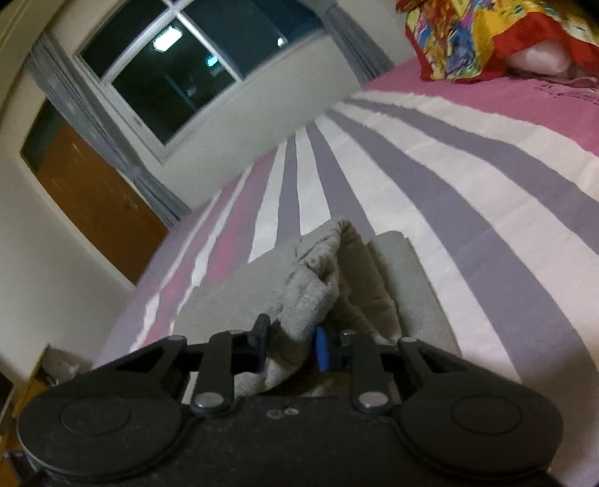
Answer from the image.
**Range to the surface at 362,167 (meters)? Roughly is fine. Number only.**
0.45

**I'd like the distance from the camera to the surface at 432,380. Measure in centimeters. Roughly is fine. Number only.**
6

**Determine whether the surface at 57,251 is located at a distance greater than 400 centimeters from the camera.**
no

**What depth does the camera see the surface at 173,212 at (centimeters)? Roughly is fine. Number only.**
208

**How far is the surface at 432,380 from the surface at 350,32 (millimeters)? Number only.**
2130

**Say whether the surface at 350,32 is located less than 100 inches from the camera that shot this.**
yes

